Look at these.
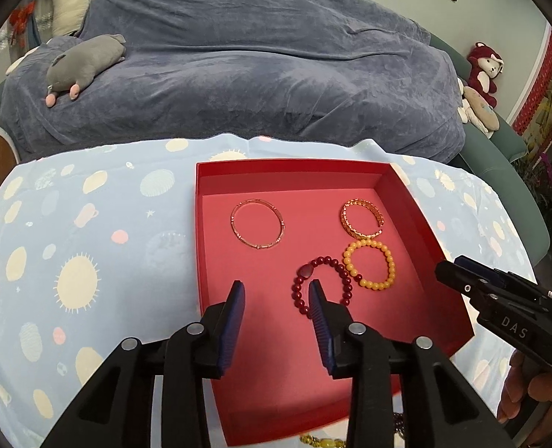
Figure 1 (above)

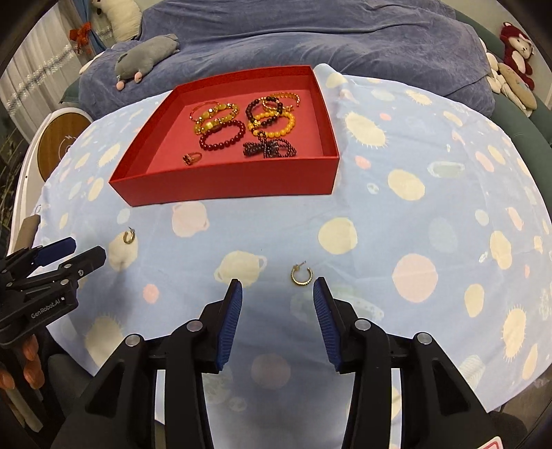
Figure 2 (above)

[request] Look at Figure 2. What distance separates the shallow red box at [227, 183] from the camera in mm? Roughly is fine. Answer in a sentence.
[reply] As far as I can tell, the shallow red box at [227, 183] is 190 mm from the camera.
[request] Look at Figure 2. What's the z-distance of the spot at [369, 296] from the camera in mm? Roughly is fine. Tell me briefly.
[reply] The depth of the spot at [369, 296] is 154 mm.
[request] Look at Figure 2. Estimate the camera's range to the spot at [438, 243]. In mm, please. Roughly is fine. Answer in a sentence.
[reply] The range from the camera to the spot at [438, 243] is 166 mm.
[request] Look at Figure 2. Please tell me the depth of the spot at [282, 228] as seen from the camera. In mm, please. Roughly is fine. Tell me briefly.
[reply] The depth at the spot at [282, 228] is 190 mm.
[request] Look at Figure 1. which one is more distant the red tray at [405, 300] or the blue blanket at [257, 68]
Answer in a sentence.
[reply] Of the red tray at [405, 300] and the blue blanket at [257, 68], the one sitting further away is the blue blanket.
